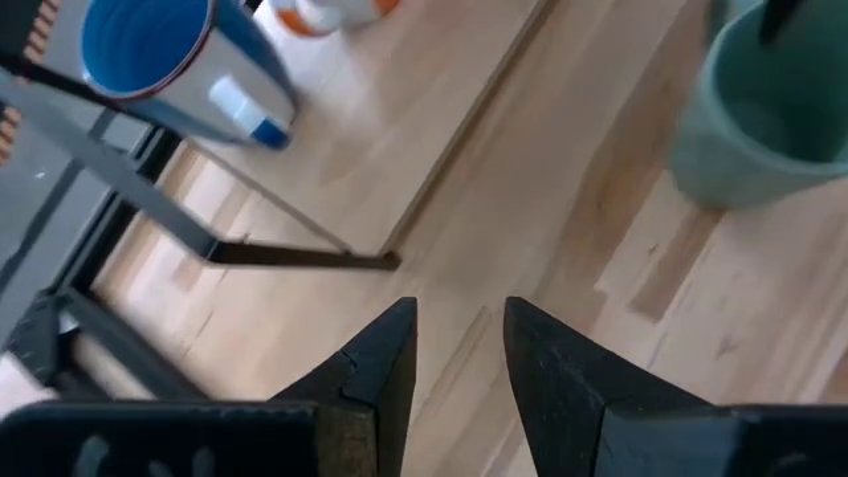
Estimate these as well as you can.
Question: right of the claw: the green mug at column 749, row 110?
Options: Yes | No
Answer: Yes

Question: right of the claw: the blue mug at column 146, row 54?
Options: Yes | No
Answer: No

Question: In the gripper frame, what's the up/down move from the current aim to the green mug at column 749, row 110?
Options: 4 cm down | 4 cm up
Answer: 4 cm up

Question: How far forward of the tool tip is the blue mug at column 146, row 54, along the tool axis?
Options: 9 cm | 35 cm | 18 cm | 5 cm
Answer: 18 cm

